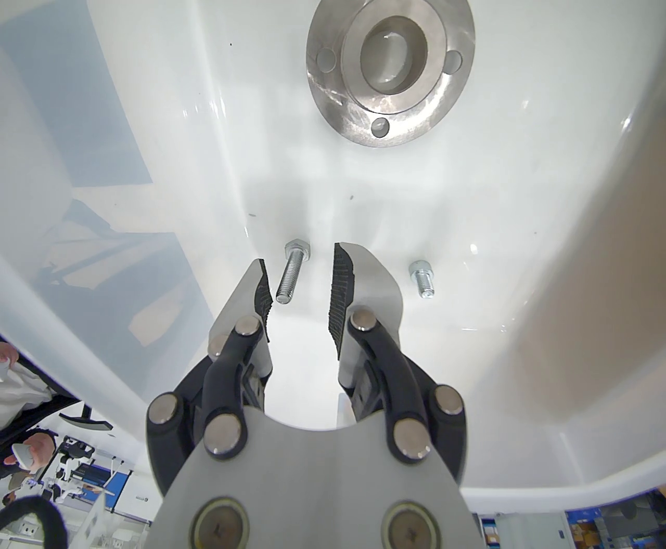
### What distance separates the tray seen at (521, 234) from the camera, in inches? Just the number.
4.8

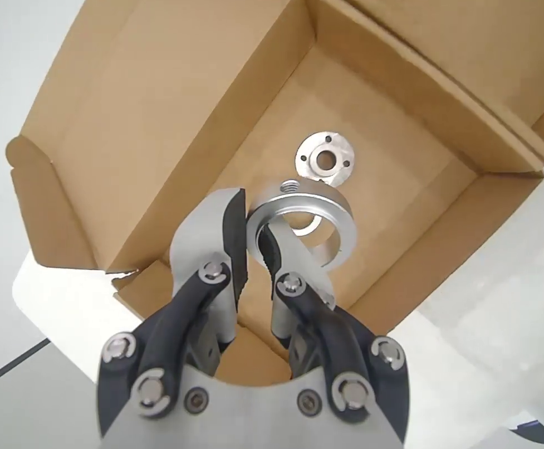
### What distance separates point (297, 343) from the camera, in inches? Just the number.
3.4

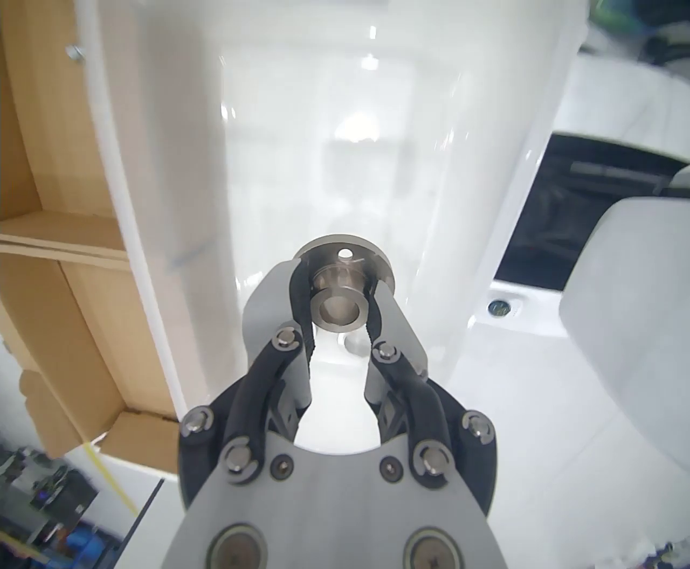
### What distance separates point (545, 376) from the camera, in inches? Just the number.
45.5

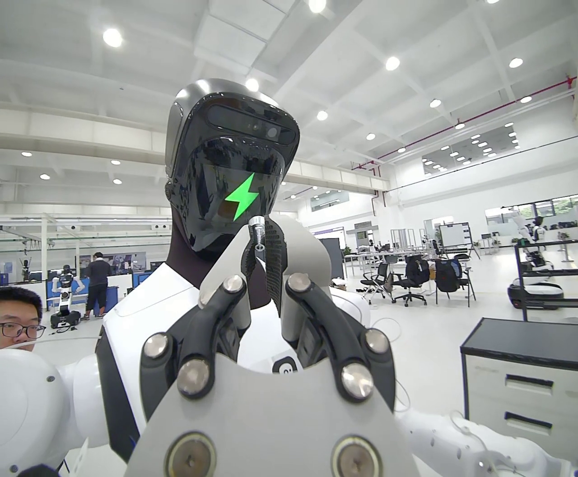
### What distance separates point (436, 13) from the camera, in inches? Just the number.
111.1

